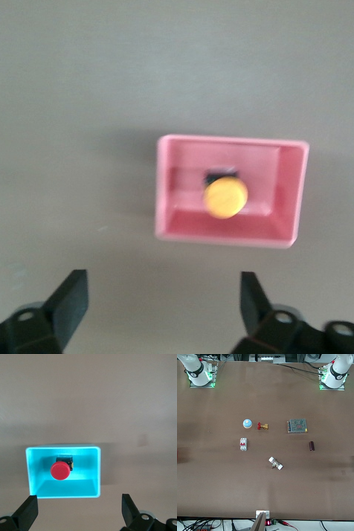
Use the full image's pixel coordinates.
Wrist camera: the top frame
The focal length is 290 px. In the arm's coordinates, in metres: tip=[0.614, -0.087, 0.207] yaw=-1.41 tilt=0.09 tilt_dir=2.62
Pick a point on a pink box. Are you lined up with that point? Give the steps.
Pink box: at (224, 239)
Going straight down, the gripper lands at: (185, 193)
Gap right in the image ≈ 0.046 m
Gap up in the image ≈ -0.036 m
Image right, in the arm's axes = (cos(yaw), sin(yaw)) = (cos(-1.41), sin(-1.41)) = (0.160, -0.987)
Image up, in the arm's axes = (-sin(yaw), cos(yaw)) = (0.987, 0.160)
Move = gap right × image right + gap up × image up = 0.046 × (0.160, -0.987) + (-0.036) × (0.987, 0.160) = (-0.028, -0.051) m
Goal = tip + move = (0.614, -0.087) + (-0.028, -0.051) = (0.586, -0.138) m
Distance to move = √((-0.028)² + (-0.051)²) = 0.058 m
Lined up (within 0.02 m)? 0.058 ≥ 0.02, so no
